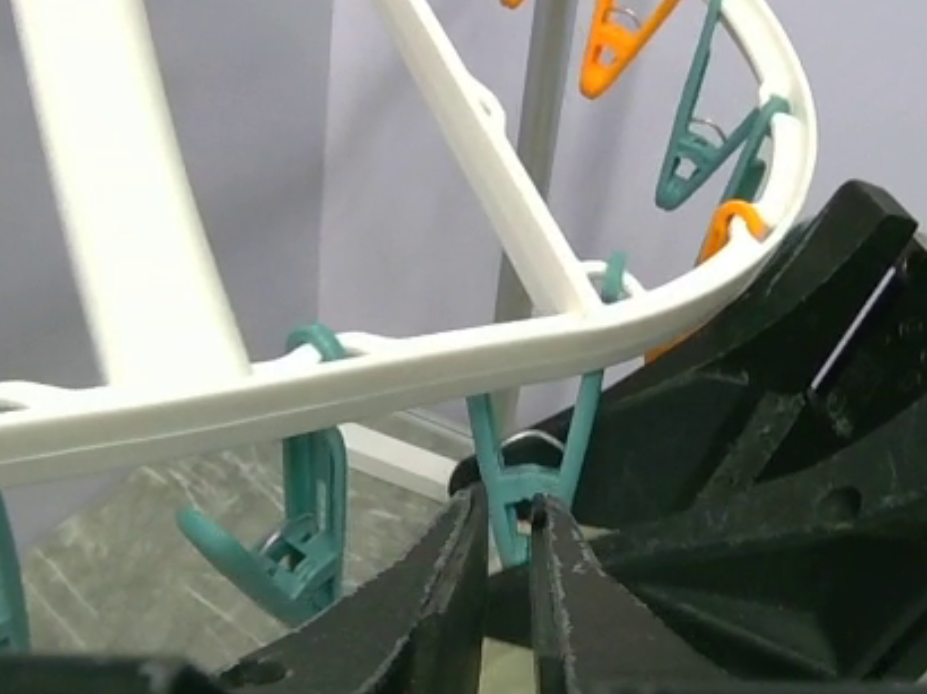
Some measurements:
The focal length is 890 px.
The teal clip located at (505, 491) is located 46mm from the end effector's fingertips.
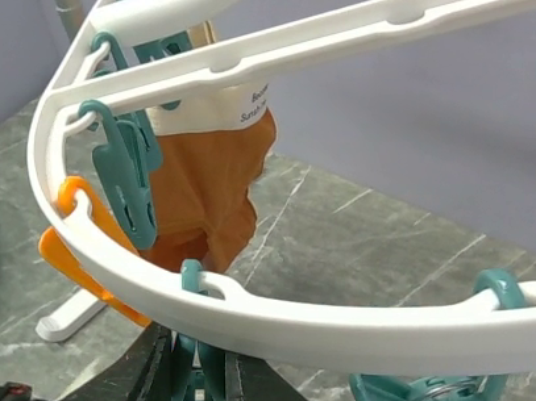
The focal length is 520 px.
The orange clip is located 56mm from the end effector's fingertips.
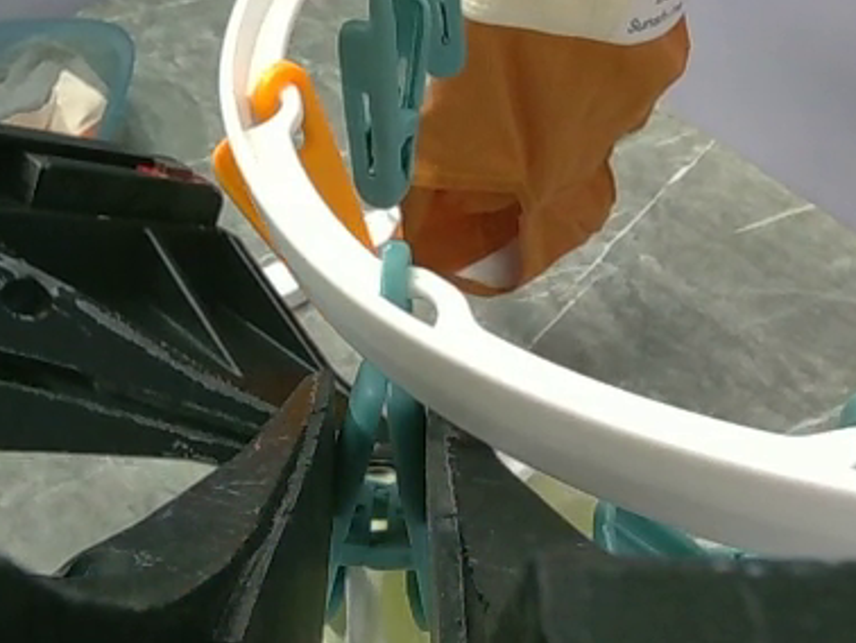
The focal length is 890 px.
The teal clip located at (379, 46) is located 94mm from the end effector's fingertips.
